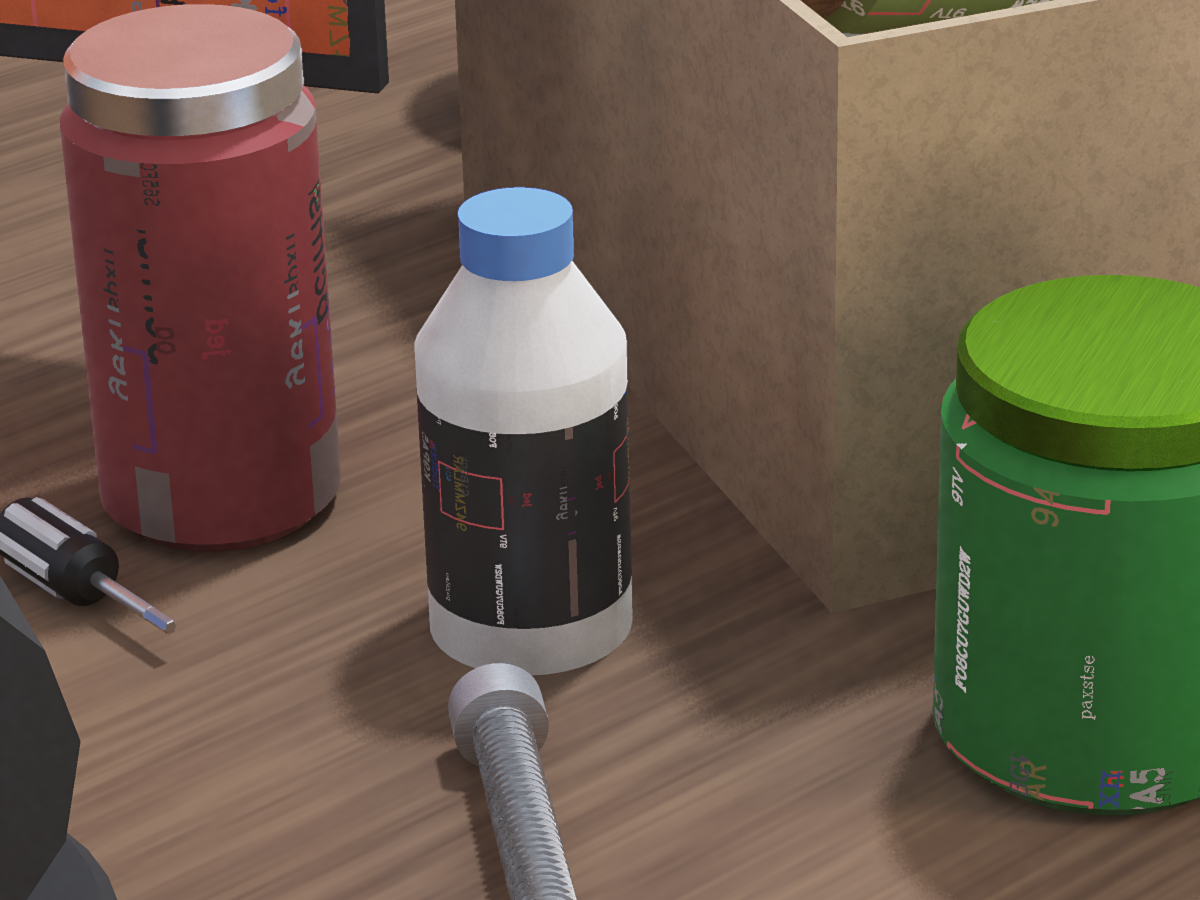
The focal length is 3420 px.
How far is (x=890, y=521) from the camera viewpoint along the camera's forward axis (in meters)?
0.950

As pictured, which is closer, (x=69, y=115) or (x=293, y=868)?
(x=293, y=868)

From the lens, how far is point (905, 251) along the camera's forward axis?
911 mm

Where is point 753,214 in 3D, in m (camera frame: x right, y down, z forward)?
(0.043, -0.065, 0.951)

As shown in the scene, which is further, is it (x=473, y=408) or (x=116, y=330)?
(x=116, y=330)

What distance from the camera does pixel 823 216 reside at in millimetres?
905

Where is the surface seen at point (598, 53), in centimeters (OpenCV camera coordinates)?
(0.0, -12.1, 104.2)

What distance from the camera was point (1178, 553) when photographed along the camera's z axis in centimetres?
82.5

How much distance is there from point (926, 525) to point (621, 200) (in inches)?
6.29

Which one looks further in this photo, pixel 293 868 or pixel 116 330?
pixel 116 330

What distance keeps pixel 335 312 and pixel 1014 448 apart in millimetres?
356

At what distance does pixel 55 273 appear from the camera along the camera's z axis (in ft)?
3.803

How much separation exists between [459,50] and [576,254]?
11.1 cm

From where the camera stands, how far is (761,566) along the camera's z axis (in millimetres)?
979

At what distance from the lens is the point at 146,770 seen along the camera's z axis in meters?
0.896

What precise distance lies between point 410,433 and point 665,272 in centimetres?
9.6

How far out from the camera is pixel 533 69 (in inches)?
43.38
